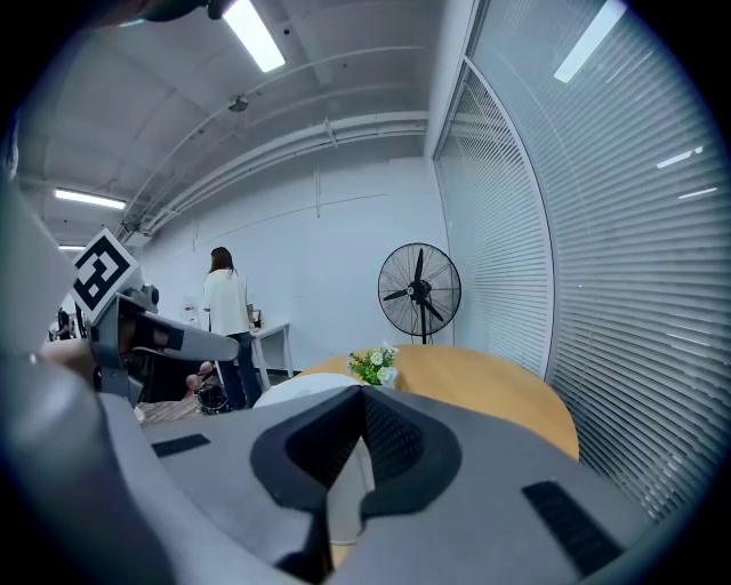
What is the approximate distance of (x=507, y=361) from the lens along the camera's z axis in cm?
59.6

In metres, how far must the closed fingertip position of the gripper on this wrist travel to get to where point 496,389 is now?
0.61

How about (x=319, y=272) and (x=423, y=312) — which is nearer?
(x=423, y=312)

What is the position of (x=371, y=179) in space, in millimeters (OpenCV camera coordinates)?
(58, -1342, 1808)

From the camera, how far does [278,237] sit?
1971mm

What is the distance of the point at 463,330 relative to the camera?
4.411 ft

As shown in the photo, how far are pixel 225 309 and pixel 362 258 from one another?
1399 mm

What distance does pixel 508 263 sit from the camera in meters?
0.73

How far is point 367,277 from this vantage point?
1874 millimetres

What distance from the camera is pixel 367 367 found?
0.49 m

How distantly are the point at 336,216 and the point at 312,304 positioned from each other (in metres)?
1.06

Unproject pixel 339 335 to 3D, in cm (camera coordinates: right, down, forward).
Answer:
(-31.3, 47.5, 196.4)

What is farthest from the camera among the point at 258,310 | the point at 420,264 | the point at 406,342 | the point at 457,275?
the point at 258,310

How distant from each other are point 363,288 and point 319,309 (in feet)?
1.90

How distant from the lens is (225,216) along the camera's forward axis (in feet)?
6.74

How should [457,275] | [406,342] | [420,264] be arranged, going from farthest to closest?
[406,342], [420,264], [457,275]

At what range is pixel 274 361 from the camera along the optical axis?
6.895 ft

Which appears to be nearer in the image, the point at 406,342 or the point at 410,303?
the point at 410,303

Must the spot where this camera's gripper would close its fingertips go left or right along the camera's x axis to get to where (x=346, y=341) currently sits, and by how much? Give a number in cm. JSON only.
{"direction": "left", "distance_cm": 22.6}

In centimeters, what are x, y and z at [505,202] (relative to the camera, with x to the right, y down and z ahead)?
(69.6, -46.1, 67.1)

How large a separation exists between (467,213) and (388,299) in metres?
0.98

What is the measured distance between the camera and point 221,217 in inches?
81.34

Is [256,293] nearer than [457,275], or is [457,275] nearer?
[457,275]

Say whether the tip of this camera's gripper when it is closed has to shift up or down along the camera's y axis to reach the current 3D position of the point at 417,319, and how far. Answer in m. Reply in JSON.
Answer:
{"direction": "down", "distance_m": 0.167}

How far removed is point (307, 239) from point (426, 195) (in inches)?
56.47

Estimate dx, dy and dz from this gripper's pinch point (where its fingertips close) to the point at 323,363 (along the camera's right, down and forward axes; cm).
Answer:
(-21.3, 30.2, 73.0)

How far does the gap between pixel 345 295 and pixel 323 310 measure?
0.32m
